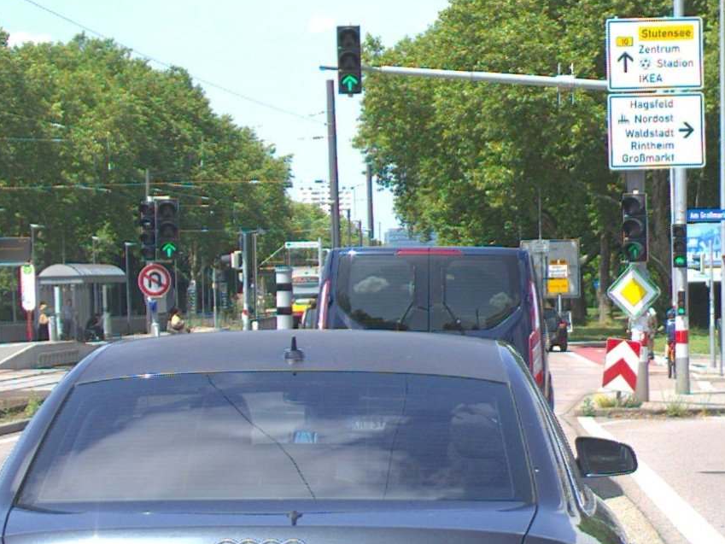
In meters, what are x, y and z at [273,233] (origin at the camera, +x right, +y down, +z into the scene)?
(-2.34, -1.01, 77.24)

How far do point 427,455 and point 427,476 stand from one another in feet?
0.70

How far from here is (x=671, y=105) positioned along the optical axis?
47335mm

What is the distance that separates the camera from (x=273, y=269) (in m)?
77.2

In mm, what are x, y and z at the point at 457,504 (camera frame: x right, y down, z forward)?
(211, 517, 6533)

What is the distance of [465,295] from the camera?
2228cm

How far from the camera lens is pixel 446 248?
2237 centimetres

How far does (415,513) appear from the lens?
6.44 metres

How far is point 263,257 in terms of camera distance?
77.2 m

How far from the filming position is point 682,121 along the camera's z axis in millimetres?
47350

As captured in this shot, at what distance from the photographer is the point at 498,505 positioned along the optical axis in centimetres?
660

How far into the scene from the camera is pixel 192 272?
53.8 m

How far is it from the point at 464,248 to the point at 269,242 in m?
55.0

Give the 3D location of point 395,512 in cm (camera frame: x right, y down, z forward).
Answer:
(7, 52, 633)
